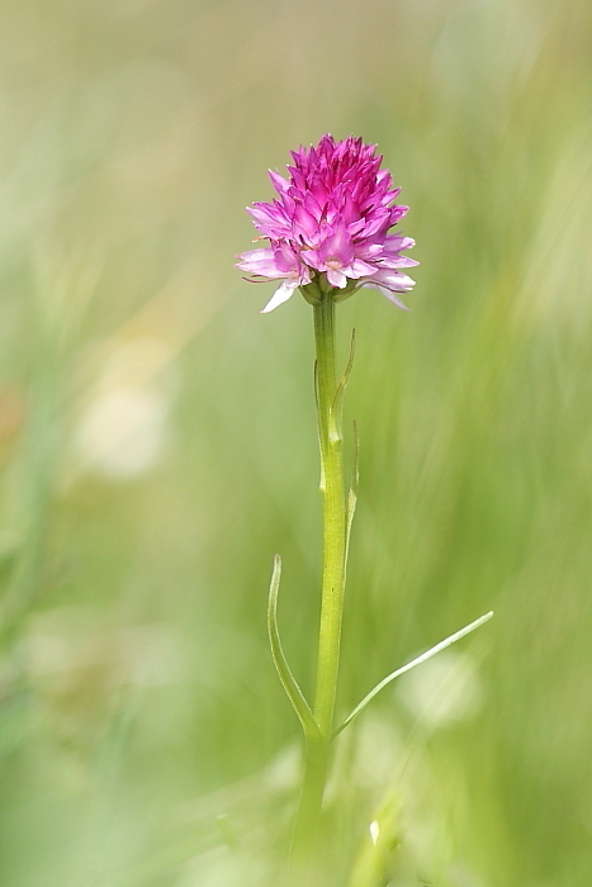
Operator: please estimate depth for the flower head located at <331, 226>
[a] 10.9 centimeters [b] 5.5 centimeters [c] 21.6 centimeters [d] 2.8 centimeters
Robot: [c] 21.6 centimeters
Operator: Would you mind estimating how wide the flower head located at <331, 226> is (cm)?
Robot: 2.6 centimeters
